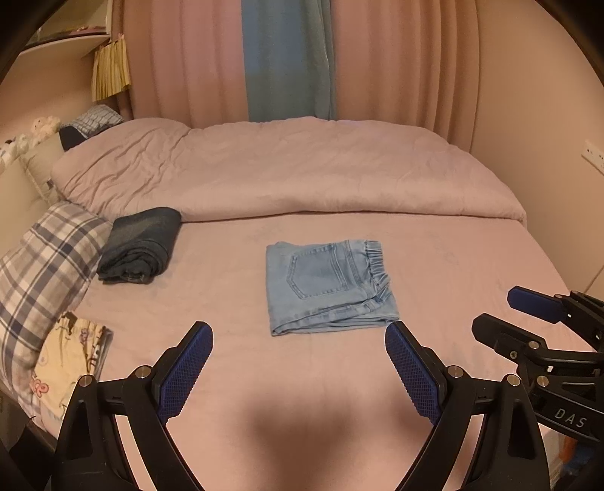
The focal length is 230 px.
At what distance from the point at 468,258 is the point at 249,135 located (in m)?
0.920

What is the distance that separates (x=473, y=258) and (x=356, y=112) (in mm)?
1014

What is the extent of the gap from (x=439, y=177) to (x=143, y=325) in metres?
0.795

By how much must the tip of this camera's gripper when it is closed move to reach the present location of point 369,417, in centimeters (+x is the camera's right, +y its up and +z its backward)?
(8.4, -16.6, -10.7)

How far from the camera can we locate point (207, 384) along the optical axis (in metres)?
0.276

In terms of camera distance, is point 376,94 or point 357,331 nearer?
point 357,331

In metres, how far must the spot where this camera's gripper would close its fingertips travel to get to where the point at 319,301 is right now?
0.243

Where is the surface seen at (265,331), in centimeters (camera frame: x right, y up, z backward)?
(-5.6, -11.1, -34.3)

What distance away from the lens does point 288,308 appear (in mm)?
364

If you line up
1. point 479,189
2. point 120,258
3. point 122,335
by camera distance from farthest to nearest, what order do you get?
point 479,189
point 120,258
point 122,335

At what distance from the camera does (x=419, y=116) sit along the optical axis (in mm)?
1062

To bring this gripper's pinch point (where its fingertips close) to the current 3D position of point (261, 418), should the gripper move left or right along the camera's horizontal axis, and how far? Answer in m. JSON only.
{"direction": "left", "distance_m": 0.052}

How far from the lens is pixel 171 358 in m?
0.076

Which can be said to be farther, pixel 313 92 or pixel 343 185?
pixel 313 92

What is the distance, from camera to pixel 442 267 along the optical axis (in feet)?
1.372

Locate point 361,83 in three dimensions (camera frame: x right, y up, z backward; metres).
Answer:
(0.310, 0.913, -0.956)

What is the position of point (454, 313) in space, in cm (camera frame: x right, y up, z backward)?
(26.4, -9.6, -33.9)

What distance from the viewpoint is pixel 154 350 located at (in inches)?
12.17

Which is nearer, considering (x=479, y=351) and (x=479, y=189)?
(x=479, y=351)

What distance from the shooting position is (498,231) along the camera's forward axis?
1.623 feet

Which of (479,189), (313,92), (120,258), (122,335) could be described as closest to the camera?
(122,335)

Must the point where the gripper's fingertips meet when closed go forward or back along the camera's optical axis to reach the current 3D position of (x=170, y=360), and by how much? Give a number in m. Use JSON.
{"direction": "back", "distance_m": 0.055}

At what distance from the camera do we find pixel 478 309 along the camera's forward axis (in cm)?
33.5

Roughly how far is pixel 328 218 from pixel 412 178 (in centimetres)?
25.8

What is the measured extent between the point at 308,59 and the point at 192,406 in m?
1.357

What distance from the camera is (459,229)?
505mm

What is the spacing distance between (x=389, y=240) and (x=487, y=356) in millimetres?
313
